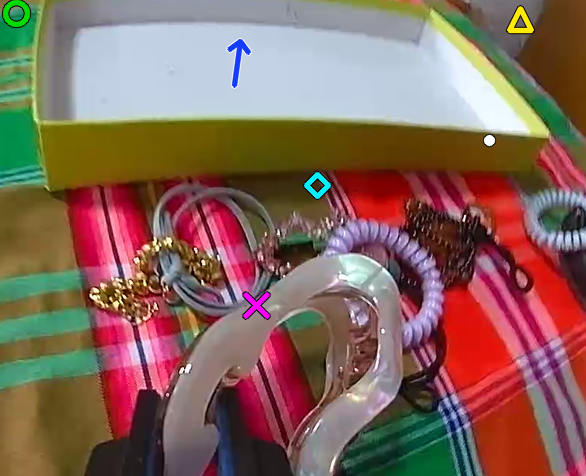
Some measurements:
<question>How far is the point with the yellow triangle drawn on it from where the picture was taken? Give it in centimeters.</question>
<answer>126.7 cm</answer>
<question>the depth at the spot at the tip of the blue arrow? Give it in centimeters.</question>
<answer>26.8 cm</answer>
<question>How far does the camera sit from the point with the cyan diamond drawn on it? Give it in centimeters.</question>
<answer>20.9 cm</answer>
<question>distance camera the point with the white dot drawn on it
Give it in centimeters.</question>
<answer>23.9 cm</answer>
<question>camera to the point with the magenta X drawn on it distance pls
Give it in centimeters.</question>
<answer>11.1 cm</answer>
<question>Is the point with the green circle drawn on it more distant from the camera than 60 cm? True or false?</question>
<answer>False</answer>
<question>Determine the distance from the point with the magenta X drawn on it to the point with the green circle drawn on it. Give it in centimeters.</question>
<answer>27.3 cm</answer>
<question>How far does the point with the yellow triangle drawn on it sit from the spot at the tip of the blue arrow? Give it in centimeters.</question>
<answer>140.8 cm</answer>
